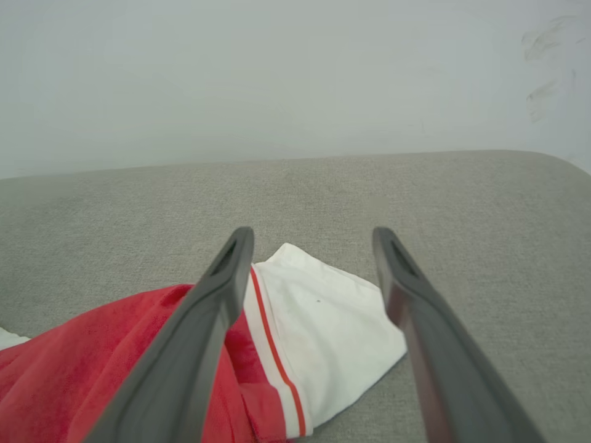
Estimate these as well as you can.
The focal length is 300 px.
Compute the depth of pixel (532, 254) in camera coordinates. 266 millimeters
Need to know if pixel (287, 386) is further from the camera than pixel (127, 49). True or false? false
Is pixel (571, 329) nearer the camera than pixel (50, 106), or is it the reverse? pixel (571, 329)
